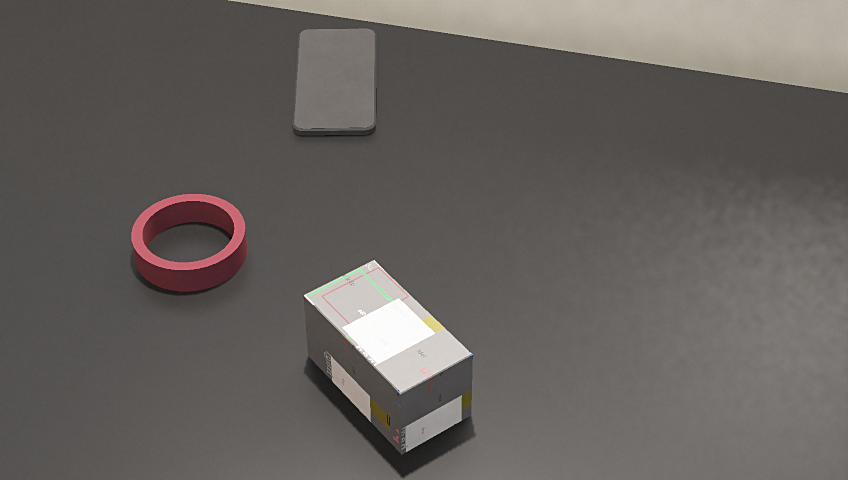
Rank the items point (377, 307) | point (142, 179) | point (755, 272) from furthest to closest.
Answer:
point (142, 179) → point (755, 272) → point (377, 307)

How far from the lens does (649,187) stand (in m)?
1.463

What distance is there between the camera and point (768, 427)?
1260 millimetres

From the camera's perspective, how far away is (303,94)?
5.081 ft

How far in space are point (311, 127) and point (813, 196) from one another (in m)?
0.448

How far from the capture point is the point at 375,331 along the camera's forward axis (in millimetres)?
1240

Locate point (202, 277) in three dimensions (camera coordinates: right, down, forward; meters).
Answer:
(-0.180, 0.030, 1.362)

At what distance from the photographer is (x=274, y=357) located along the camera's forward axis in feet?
4.313

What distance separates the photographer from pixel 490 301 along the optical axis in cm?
136.0

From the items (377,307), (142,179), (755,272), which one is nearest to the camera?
(377,307)

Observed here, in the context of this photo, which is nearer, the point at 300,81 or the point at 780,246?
the point at 780,246

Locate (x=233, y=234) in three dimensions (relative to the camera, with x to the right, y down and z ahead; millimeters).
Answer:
(-157, -5, 1384)

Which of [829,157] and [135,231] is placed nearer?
[135,231]

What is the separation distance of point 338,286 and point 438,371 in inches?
4.58

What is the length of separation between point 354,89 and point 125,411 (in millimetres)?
422

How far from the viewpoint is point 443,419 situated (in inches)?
49.15

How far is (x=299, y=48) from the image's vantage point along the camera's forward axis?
160.2 centimetres

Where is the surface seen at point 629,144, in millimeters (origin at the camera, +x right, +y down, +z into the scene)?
(185, -86, 1507)

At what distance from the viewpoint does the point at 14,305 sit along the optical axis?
1.358 metres

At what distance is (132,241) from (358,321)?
239mm

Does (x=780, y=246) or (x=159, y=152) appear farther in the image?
(x=159, y=152)

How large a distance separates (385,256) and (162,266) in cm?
18.5

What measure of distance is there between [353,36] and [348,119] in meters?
0.128
